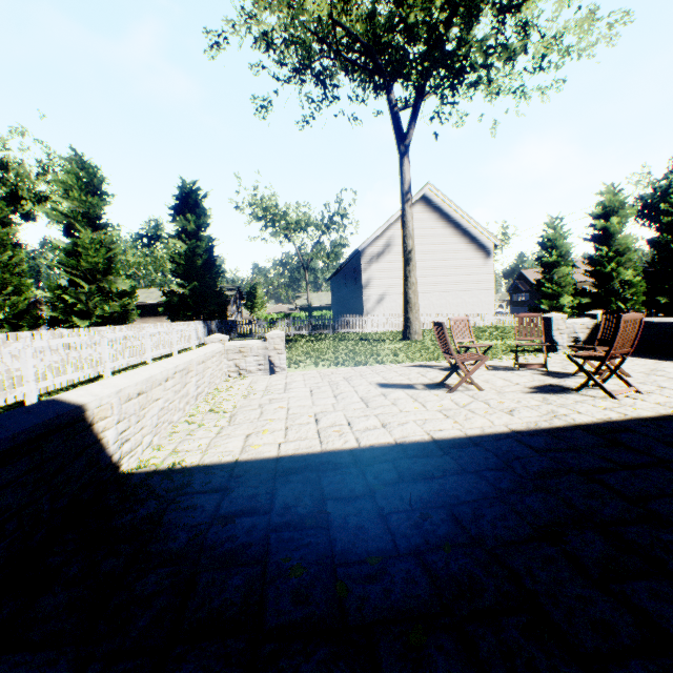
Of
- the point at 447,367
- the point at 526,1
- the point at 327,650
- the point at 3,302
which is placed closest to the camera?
the point at 327,650

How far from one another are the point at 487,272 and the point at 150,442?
2636 centimetres

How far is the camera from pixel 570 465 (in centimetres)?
276

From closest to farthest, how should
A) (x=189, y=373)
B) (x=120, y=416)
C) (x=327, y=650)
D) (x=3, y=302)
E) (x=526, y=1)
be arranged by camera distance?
(x=327, y=650)
(x=120, y=416)
(x=189, y=373)
(x=526, y=1)
(x=3, y=302)

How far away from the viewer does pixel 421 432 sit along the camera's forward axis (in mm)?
3680

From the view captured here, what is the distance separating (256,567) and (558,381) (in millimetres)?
5718

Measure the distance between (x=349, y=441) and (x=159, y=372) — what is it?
2.39 m

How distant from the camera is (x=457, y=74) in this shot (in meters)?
11.8

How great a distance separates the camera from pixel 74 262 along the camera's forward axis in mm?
22797

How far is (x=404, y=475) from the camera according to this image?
2744 mm

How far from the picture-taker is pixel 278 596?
163cm

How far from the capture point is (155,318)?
44438 mm

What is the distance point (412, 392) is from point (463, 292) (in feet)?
72.2

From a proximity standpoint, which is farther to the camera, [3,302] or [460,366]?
[3,302]

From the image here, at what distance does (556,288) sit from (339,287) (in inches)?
819

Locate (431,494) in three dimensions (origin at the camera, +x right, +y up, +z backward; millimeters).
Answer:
(690, -1148, -2441)

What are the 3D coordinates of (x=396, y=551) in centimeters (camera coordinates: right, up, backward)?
(34, -121, -189)

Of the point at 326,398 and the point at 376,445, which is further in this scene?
the point at 326,398

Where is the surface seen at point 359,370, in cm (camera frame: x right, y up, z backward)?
(53, -80, -785)

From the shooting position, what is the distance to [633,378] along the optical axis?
5602mm

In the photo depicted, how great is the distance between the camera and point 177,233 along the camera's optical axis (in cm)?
2616

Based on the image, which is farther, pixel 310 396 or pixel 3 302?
pixel 3 302

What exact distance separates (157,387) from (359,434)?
2438 mm
